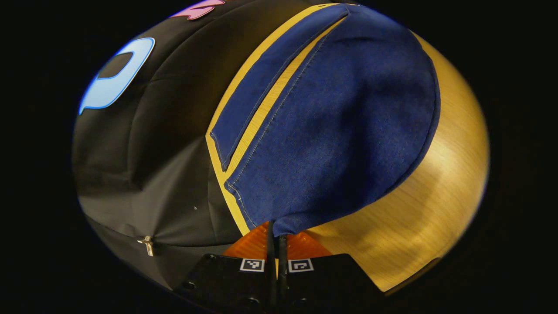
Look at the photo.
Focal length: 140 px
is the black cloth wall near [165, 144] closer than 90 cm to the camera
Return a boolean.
true
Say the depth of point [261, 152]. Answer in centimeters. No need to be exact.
Its depth is about 18 cm.
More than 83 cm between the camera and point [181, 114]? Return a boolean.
false
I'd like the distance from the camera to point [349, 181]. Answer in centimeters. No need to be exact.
Close to 10 cm.
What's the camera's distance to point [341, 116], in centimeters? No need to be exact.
It's 10 cm away.
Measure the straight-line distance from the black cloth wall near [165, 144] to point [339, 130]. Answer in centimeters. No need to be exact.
approx 51 cm
